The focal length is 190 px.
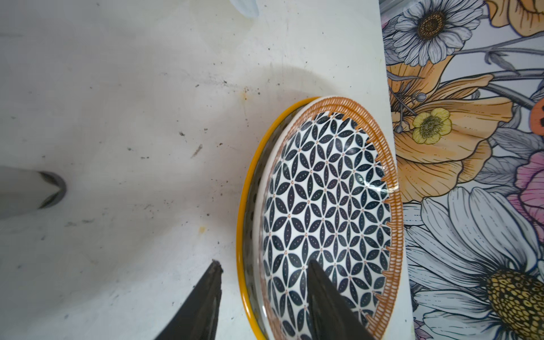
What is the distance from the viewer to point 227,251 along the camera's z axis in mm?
141

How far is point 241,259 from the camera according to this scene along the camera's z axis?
105 millimetres

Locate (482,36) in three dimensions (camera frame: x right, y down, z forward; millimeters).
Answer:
(340, -186, 298)

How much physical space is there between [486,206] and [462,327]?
0.705ft

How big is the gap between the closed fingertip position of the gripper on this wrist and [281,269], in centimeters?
5.9

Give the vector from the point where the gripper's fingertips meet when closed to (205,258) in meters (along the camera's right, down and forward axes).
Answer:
(-0.040, 0.010, 0.037)

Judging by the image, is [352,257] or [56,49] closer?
[56,49]

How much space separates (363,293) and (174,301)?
178mm

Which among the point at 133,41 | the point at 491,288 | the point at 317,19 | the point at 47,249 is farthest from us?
the point at 491,288

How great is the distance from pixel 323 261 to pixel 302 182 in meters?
0.075

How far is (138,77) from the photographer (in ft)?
0.378

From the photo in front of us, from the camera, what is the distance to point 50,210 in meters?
0.090

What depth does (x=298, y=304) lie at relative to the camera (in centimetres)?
15.2

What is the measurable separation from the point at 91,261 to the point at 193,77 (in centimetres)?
11.6

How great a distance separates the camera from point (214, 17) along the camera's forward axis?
149 mm

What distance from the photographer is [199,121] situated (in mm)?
136

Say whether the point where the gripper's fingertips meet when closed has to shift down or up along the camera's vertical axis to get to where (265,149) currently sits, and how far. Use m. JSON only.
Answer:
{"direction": "up", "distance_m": 0.059}

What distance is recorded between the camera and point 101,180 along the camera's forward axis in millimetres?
102

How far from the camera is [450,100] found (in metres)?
0.332

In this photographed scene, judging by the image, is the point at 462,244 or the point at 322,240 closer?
the point at 322,240

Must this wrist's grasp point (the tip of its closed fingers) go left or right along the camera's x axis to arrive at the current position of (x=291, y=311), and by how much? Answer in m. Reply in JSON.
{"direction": "right", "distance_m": 0.020}

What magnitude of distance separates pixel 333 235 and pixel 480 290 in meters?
0.350

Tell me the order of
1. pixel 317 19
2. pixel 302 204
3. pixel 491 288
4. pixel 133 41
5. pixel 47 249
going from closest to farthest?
1. pixel 47 249
2. pixel 133 41
3. pixel 302 204
4. pixel 317 19
5. pixel 491 288

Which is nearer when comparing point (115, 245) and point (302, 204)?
point (115, 245)

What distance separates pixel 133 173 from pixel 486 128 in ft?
1.553

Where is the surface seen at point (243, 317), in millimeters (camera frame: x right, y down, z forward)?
(-16, 109, 145)

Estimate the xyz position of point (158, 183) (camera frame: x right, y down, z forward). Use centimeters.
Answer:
(-6.5, 1.1, 11.7)
